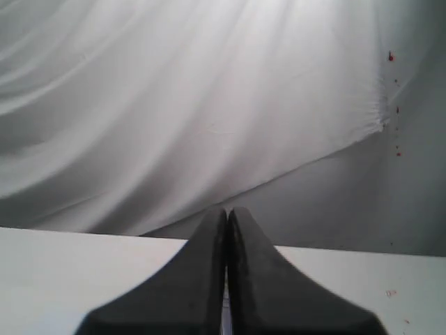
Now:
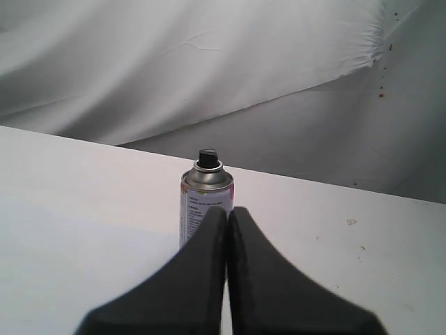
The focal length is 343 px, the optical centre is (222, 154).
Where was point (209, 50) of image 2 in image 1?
[226, 134]
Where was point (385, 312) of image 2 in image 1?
out of view
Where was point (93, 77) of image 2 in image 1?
[123, 170]
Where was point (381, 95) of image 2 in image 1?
[398, 155]
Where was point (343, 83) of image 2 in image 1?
[357, 148]
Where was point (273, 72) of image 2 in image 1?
[288, 146]
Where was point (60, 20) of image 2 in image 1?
[92, 125]
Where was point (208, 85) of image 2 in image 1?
[228, 165]
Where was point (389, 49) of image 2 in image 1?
[397, 111]
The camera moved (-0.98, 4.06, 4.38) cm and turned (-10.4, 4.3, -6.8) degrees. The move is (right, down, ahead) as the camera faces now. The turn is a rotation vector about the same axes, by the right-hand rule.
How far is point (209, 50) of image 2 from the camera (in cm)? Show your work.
Same point in image 1: (226, 134)
Lens distortion: small
Without the rotation = (226, 134) rotated by (10.4, -4.3, 6.8) degrees = (206, 69)
Parallax in y = 69 − 50 = 19 px
Pixels from centre = 69 − 154 = -85 px
Depth = (focal length × move down − pixels from centre × move ahead) / parallax = (343 × 4.06 − (-85) × 4.38) / 19 = (1392.58 − (-372.3)) / 19 = 1764.88 / 19 = 92.9 cm
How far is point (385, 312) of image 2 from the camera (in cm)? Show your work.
Same point in image 1: out of view, so can't triangulate
Depth ≈ 39.1 cm
